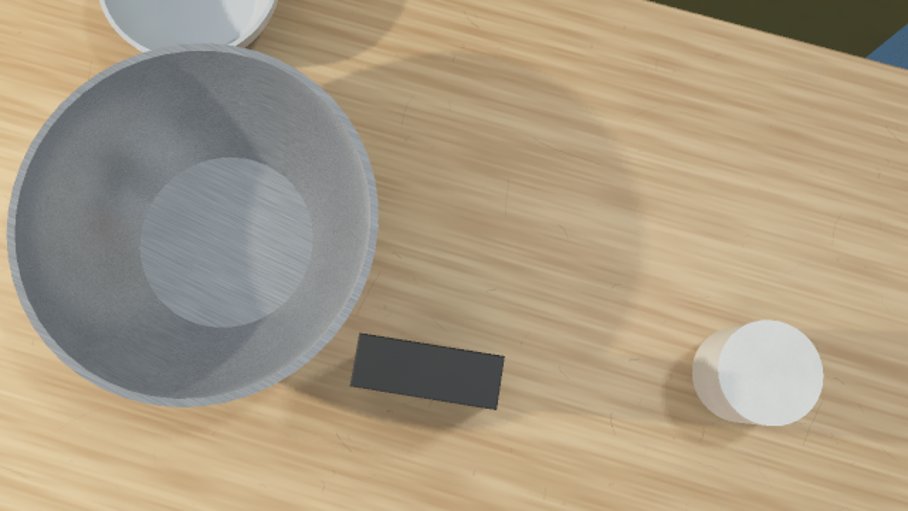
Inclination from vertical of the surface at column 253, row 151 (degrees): 46°
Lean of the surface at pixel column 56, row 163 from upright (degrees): 22°
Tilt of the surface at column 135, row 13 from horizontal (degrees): 54°
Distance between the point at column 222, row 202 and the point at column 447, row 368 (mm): 193 mm
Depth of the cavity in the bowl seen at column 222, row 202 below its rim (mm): 64 mm
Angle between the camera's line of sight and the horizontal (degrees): 81°
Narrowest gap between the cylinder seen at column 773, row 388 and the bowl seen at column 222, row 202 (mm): 190 mm
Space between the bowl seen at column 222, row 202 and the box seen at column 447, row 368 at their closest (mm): 13 mm
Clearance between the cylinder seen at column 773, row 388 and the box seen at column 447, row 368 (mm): 116 mm
